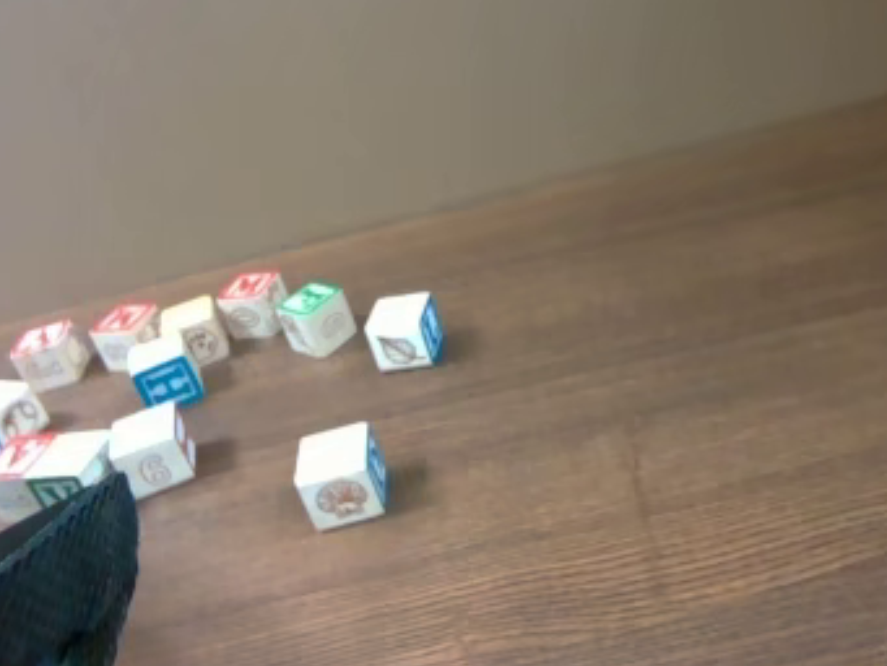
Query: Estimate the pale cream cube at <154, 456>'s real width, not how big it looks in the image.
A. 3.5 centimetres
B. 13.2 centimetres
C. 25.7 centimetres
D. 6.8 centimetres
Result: A
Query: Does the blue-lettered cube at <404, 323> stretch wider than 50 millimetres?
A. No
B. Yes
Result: A
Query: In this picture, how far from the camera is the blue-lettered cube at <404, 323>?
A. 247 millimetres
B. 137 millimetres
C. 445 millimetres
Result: C
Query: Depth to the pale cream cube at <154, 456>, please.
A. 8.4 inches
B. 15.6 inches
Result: B
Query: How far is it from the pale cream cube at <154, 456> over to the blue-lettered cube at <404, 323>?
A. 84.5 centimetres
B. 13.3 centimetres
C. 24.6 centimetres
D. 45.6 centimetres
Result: B
